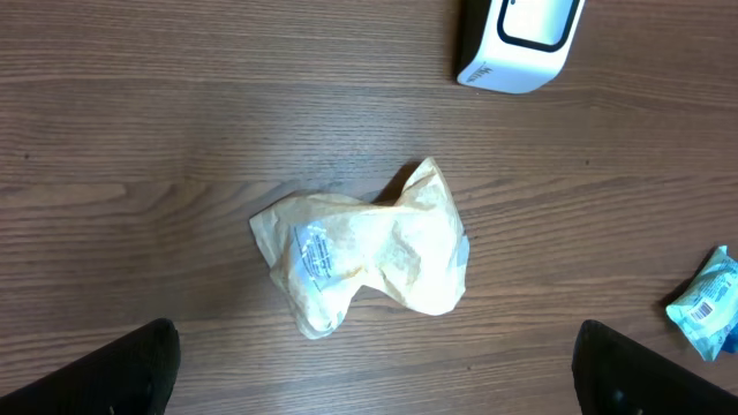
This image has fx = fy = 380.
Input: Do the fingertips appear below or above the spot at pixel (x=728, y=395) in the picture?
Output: The fingertips appear above the spot at pixel (x=728, y=395) in the picture.
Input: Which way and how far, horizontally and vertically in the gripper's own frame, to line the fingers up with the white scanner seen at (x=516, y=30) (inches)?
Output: The alignment correction needed for the white scanner seen at (x=516, y=30) in the gripper's frame is 5.0 in right and 2.7 in up.
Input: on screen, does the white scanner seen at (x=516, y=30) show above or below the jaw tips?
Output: In the photo, the white scanner seen at (x=516, y=30) is above the jaw tips.
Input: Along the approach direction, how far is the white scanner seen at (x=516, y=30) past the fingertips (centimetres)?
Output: 28.9 cm more.
